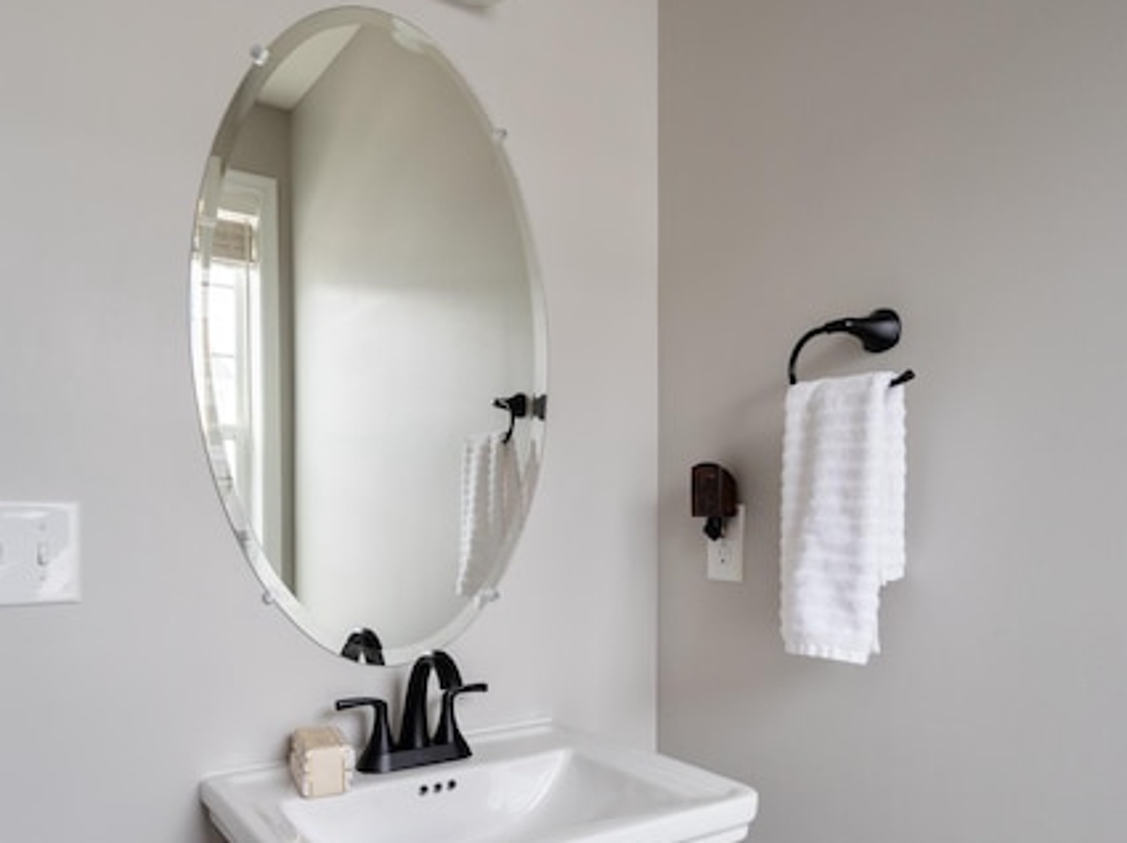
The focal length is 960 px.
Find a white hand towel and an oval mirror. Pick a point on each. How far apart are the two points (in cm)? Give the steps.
White hand towel: pixel (841, 512), depth ≈ 106.7 cm
Oval mirror: pixel (367, 337), depth ≈ 121.3 cm
Offset across the image ≈ 59.6 cm
Depth offset = 121.3 - 106.7 = 14.6 cm
Total distance = sqrt(offset across the image^2 + depth offset^2) = sqrt(59.6^2 + 14.6^2) = 61.4 cm
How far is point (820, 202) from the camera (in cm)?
118.6
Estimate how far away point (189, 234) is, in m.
1.07
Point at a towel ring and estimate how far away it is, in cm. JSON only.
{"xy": [863, 332], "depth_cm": 110.4}
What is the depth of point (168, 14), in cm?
105.9
